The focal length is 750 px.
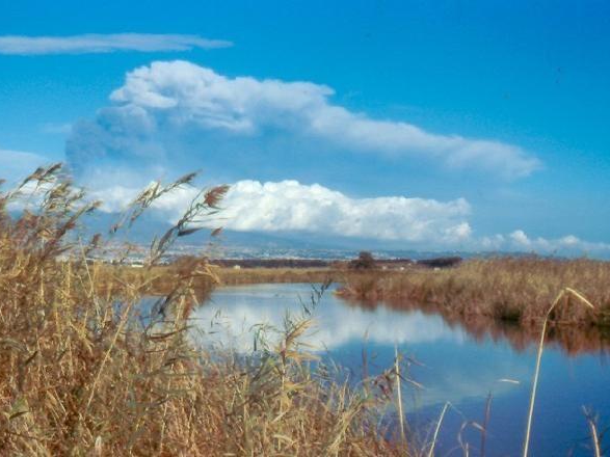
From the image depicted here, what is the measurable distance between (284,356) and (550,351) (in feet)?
29.5

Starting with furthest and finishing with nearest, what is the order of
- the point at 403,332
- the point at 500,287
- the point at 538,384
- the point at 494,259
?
the point at 494,259, the point at 500,287, the point at 403,332, the point at 538,384

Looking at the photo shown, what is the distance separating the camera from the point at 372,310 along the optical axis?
55.7 feet

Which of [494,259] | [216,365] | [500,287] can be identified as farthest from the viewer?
[494,259]

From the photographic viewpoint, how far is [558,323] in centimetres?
1289

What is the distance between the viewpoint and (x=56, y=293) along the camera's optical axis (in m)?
3.02

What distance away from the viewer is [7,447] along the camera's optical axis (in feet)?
8.78

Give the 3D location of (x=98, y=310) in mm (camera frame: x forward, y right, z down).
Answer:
(3326, -911, 359)

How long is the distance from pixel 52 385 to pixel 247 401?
3.26ft

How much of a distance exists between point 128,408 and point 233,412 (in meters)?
0.50

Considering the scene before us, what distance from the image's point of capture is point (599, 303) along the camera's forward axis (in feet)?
42.1

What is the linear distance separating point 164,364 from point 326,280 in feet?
3.20

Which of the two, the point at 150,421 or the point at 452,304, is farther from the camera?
the point at 452,304

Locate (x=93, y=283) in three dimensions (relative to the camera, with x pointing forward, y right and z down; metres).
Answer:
(3.45, -0.97, 0.25)

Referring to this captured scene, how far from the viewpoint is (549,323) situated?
1298 centimetres

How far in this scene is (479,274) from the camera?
17804 millimetres

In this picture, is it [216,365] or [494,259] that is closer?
[216,365]

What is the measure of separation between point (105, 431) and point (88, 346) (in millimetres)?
351

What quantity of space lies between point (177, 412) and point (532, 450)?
343cm

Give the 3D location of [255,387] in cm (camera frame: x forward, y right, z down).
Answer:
(247, -16, 52)

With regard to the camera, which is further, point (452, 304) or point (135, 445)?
point (452, 304)

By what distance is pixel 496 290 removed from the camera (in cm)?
1554

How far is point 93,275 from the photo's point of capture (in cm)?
383
